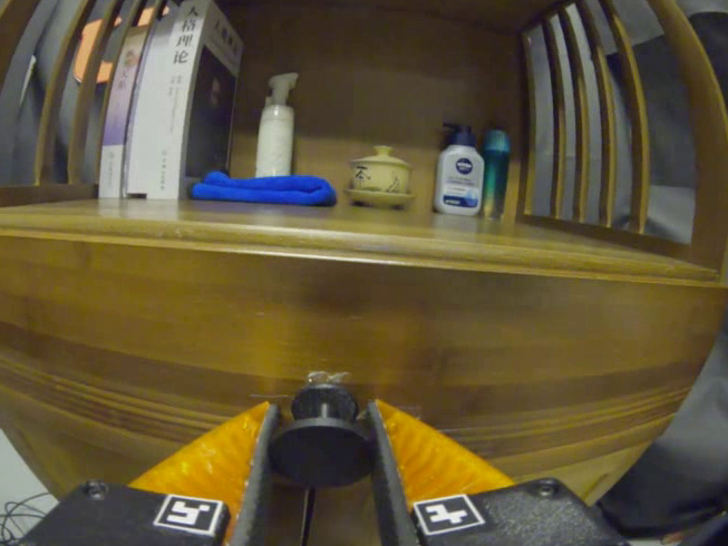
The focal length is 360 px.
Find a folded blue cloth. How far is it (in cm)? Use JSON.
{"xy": [264, 188], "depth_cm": 33.2}
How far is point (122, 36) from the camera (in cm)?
26.7
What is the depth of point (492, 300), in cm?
13.3
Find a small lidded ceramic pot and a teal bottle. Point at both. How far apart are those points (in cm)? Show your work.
Small lidded ceramic pot: pixel (380, 176), depth ≈ 38.8 cm
Teal bottle: pixel (495, 171), depth ≈ 43.0 cm
Offset in the image plane ≈ 16.9 cm
Depth offset = 43.0 − 38.8 = 4.2 cm
Total distance = √(offset in the image plane² + depth offset²) = √(16.9² + 4.2²) = 17.4 cm
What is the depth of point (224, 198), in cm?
32.3
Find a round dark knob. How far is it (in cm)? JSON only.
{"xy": [322, 438], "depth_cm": 10.9}
